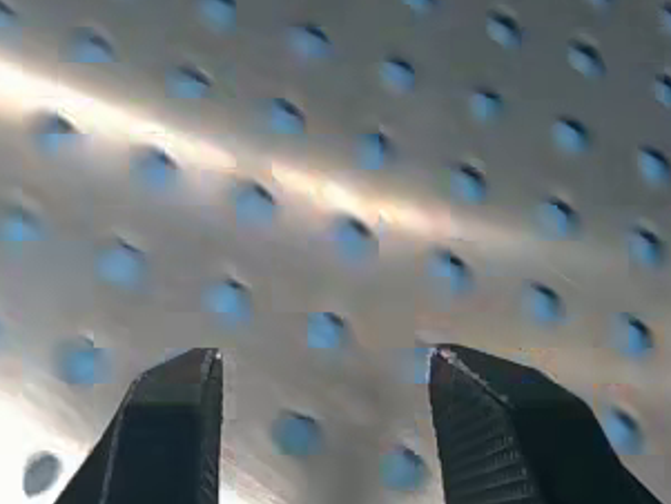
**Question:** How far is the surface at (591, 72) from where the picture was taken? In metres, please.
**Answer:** 0.177

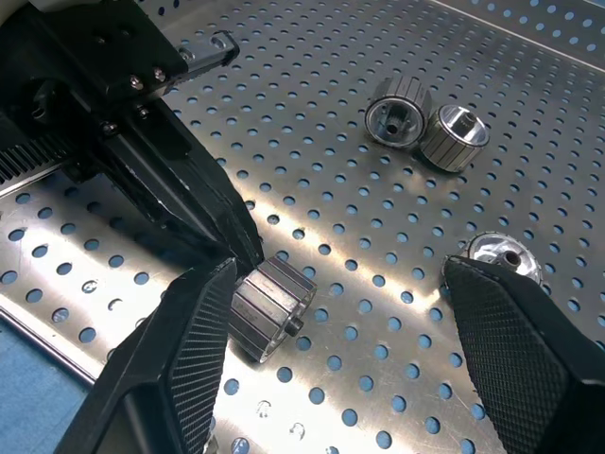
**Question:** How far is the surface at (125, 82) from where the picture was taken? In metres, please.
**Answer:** 0.113

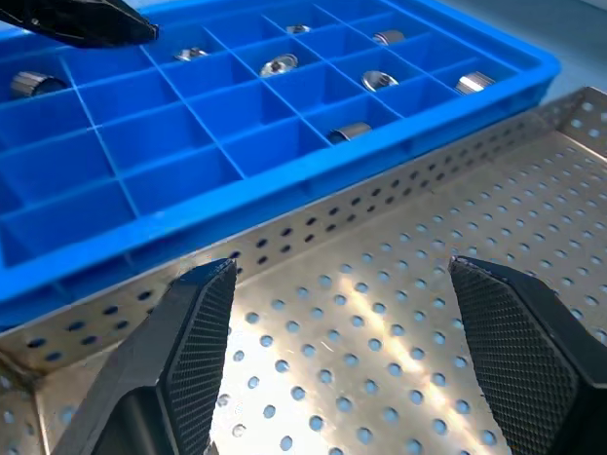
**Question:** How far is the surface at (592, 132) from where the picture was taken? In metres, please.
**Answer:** 0.316

